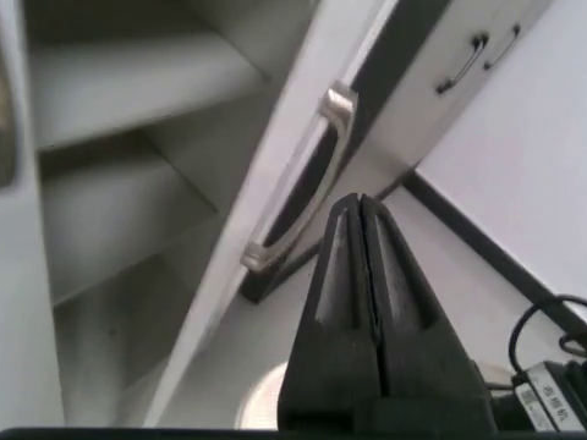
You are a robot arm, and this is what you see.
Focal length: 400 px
Input: Tell me the distance from the camera to the point at column 569, row 282. (in cm) No need to be exact.
Output: 99 centimetres
Input: The point at column 532, row 273: how much farther than the point at column 265, row 77 (cm)? No need to be exact.
Output: 64 centimetres
Input: If you measured straight from the point at column 532, row 273 to the point at column 569, row 282 with a ruler, what would you get (cm)? No need to be exact.
Output: 9 centimetres
